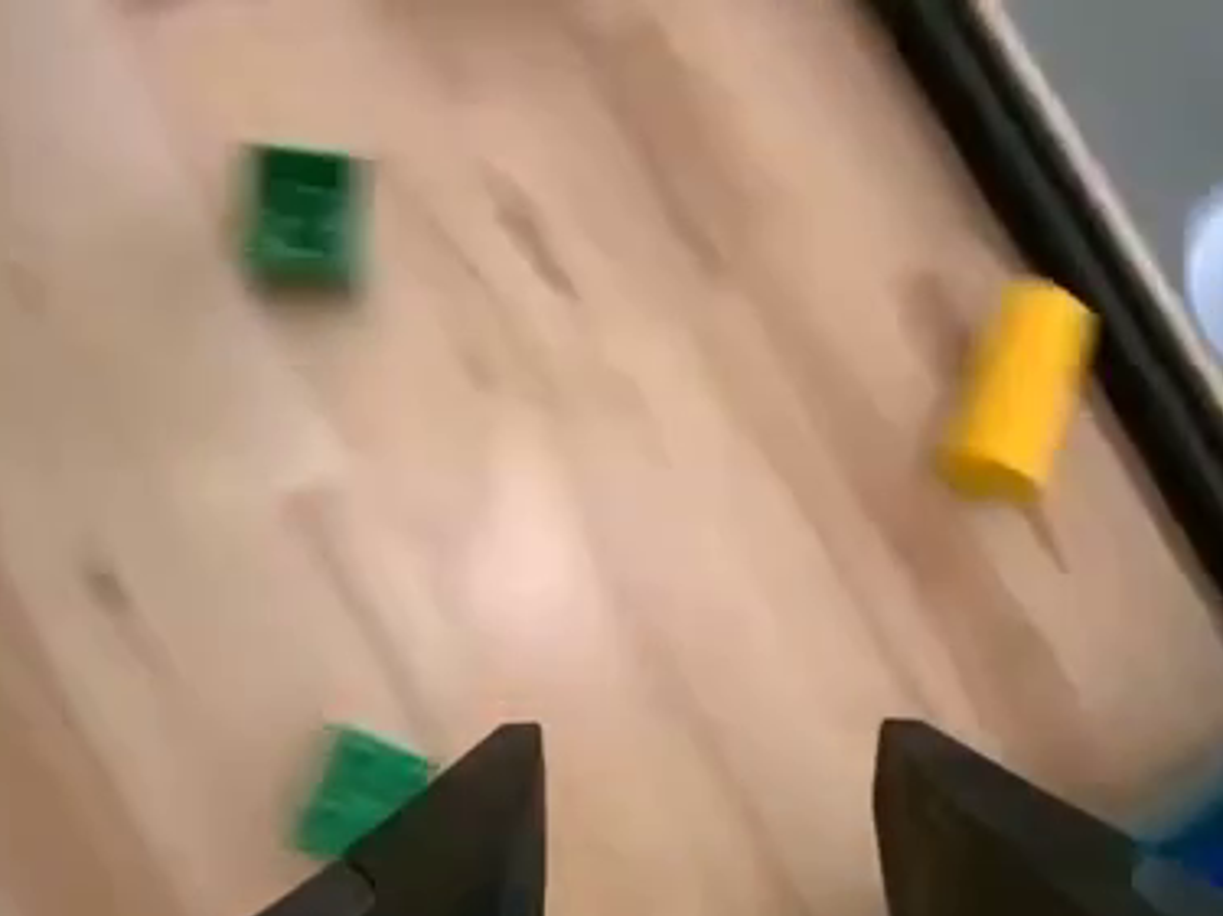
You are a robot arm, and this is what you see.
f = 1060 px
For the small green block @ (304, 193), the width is three centimetres.
